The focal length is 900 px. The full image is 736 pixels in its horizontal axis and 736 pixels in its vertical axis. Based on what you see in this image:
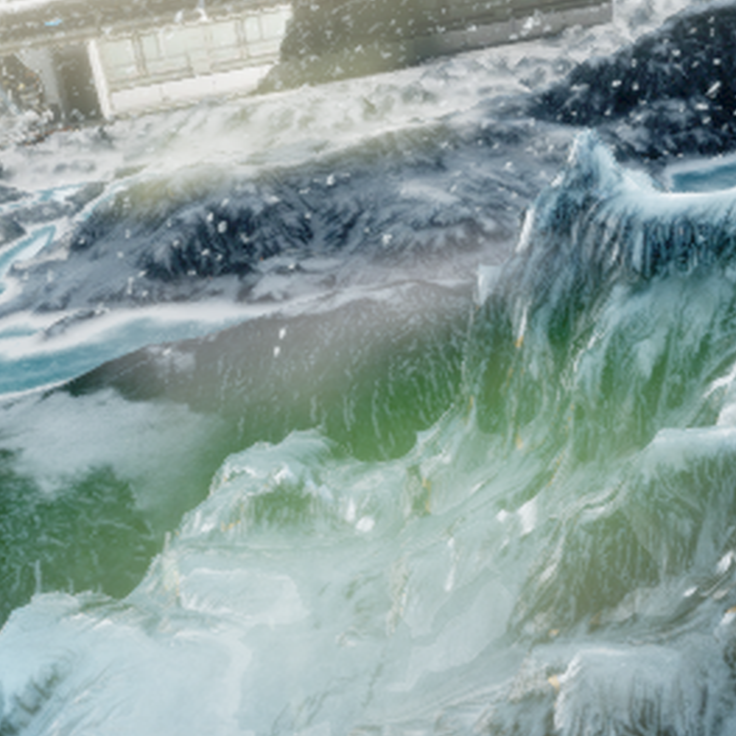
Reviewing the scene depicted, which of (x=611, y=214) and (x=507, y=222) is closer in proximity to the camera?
(x=611, y=214)

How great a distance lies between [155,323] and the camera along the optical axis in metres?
13.9

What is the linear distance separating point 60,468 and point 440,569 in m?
5.04

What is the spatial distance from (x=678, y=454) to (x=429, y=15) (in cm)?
2940

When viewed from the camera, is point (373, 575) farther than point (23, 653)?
No

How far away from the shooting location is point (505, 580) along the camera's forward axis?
4.49 meters

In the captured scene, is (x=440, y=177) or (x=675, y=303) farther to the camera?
(x=440, y=177)

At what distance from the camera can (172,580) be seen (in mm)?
6722

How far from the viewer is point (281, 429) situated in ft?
29.4

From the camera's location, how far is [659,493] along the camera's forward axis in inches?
140

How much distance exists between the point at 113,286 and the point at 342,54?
18.5 meters

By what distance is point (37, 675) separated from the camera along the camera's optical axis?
5.83m

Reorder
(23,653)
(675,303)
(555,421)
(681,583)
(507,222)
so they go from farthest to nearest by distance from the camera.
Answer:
1. (507,222)
2. (23,653)
3. (555,421)
4. (675,303)
5. (681,583)

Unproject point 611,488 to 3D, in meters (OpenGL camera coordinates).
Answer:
(0.94, -0.44, -3.77)

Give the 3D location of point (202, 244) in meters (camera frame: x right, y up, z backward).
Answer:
(-2.80, 2.12, -14.76)

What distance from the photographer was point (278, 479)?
6826 mm

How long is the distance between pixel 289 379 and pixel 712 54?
14776 millimetres

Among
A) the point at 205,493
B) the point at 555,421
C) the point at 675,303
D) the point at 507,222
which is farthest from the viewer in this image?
the point at 507,222

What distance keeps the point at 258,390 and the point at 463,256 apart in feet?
16.6

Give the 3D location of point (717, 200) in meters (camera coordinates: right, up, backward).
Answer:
(1.71, 0.86, -4.50)

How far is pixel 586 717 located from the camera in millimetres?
3136

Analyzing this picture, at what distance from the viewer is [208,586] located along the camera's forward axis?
637cm

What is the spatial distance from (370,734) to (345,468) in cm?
386
